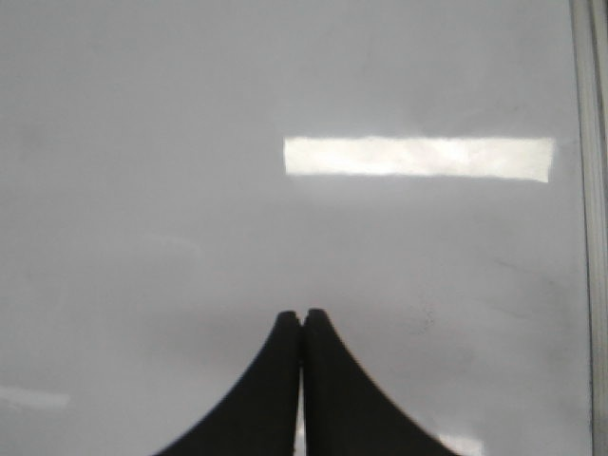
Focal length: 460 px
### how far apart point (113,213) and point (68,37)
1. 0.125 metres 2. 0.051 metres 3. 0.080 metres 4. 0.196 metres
1

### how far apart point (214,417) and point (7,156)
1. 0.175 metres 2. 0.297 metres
2

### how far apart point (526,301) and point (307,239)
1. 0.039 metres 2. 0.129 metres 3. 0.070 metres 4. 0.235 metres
2

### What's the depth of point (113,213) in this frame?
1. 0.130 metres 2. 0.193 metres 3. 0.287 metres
3

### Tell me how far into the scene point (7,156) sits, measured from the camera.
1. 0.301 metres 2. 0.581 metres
1

